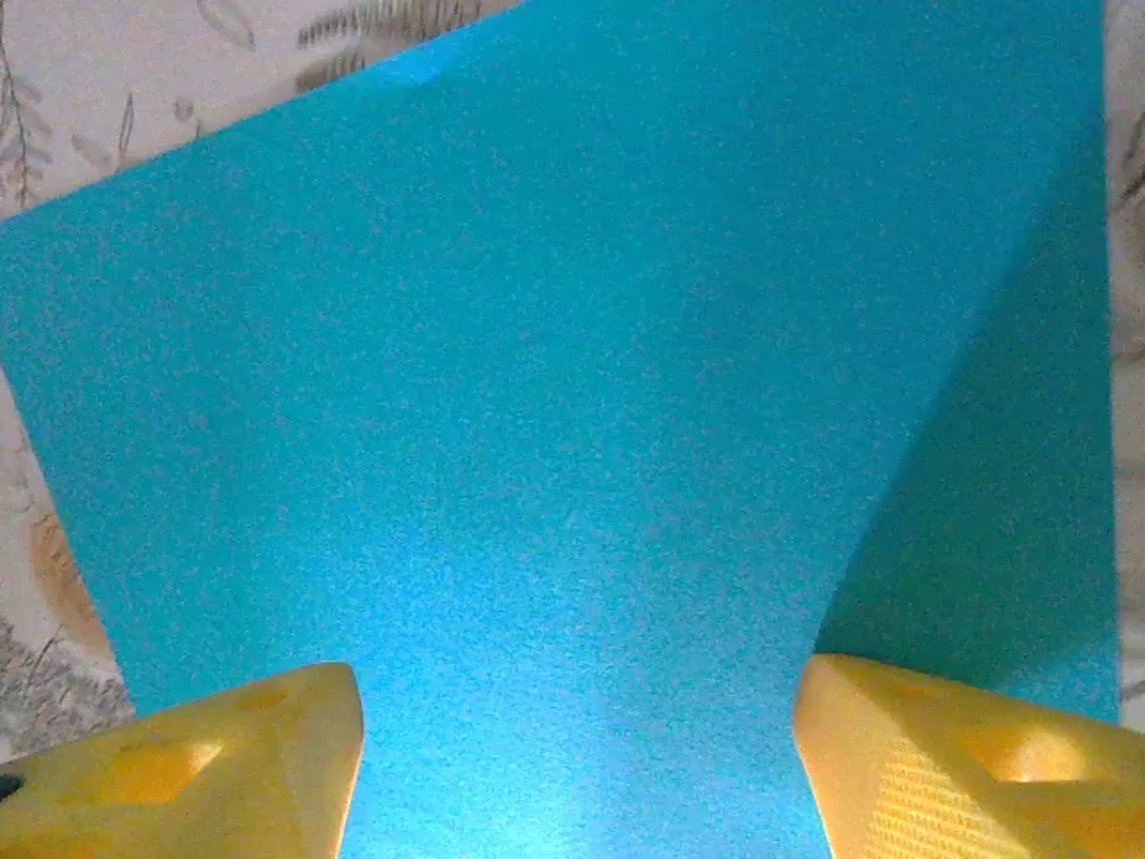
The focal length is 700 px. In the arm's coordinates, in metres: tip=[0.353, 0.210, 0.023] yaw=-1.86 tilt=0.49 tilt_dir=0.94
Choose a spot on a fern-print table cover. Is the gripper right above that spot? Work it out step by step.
Fern-print table cover: pixel (113, 81)
Going straight down, the gripper lands at: (619, 652)
Gap right in the image ≈ -0.086 m
Gap up in the image ≈ 0.085 m
Image right, in the arm's axes = (cos(yaw), sin(yaw)) = (cos(-1.86), sin(-1.86)) = (-0.285, -0.958)
Image up, in the arm's axes = (-sin(yaw), cos(yaw)) = (0.958, -0.285)
Move = gap right * image right + gap up * image up = -0.086 * (-0.285, -0.958) + 0.085 * (0.958, -0.285) = (0.106, 0.058) m
Target = tip + move = (0.353, 0.210) + (0.106, 0.058) = (0.459, 0.268) m
Distance to move = sqrt(0.106^2 + 0.058^2) = 0.121 m
Lined up (within 0.02 m)? 0.121 >= 0.02, so no
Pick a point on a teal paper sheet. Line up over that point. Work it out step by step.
Teal paper sheet: pixel (602, 357)
Going straight down, the gripper lands at: (619, 652)
Gap right in the image ≈ -0.002 m
Gap up in the image ≈ 0.044 m
Image right, in the arm's axes = (cos(yaw), sin(yaw)) = (cos(-1.86), sin(-1.86)) = (-0.285, -0.958)
Image up, in the arm's axes = (-sin(yaw), cos(yaw)) = (0.958, -0.285)
Move = gap right * image right + gap up * image up = -0.002 * (-0.285, -0.958) + 0.044 * (0.958, -0.285) = (0.043, -0.011) m
Target = tip + move = (0.353, 0.210) + (0.043, -0.011) = (0.396, 0.199) m
Distance to move = sqrt(0.043^2 + (-0.011)^2) = 0.044 m
Lined up to begin with (within 0.02 m)? 0.044 >= 0.02, so no
